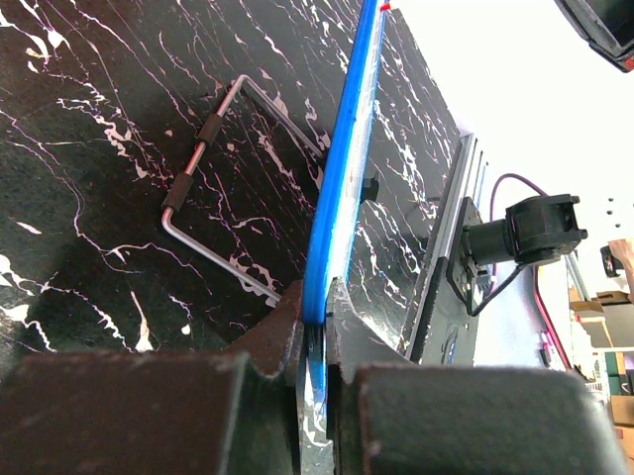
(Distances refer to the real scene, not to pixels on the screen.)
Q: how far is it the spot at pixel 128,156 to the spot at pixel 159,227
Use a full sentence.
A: The distance from the spot at pixel 128,156 to the spot at pixel 159,227 is 4.5 cm.
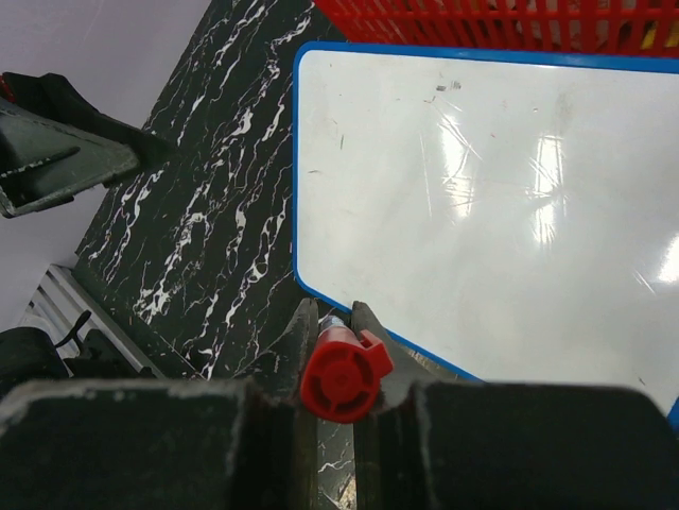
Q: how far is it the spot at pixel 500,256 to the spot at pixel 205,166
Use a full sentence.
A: The distance from the spot at pixel 500,256 to the spot at pixel 205,166 is 44.0 cm.
